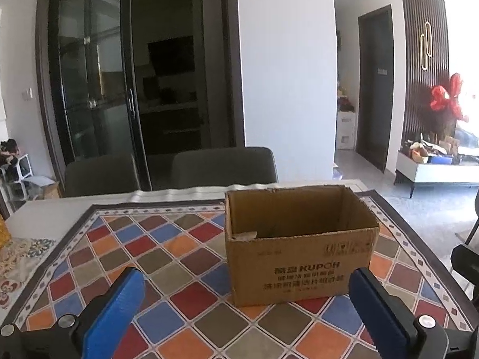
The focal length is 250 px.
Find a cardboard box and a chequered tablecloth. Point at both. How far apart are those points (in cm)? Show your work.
Cardboard box: pixel (302, 243), depth ≈ 33.0 cm
Chequered tablecloth: pixel (185, 352), depth ≈ 31.7 cm
Difference across the image ≈ 24.1 cm
Depth difference = 33.0 − 31.7 = 1.3 cm
Distance = √(difference across the image² + depth difference²) = √(24.1² + 1.3²) = 24.1 cm
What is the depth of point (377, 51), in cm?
253.2
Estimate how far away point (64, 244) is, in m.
0.56
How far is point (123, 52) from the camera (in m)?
1.31
